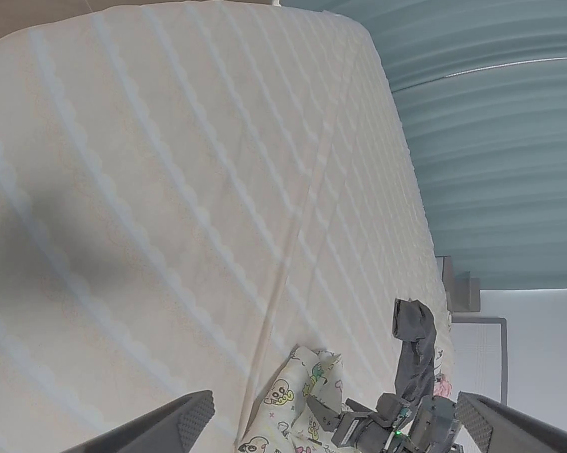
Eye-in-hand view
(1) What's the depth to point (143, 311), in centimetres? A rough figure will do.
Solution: 24 cm
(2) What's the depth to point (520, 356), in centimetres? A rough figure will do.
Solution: 113 cm
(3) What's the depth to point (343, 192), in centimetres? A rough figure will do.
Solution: 60 cm
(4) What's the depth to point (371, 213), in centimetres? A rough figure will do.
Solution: 71 cm
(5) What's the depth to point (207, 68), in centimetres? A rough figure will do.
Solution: 35 cm
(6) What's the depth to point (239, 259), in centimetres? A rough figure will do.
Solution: 35 cm
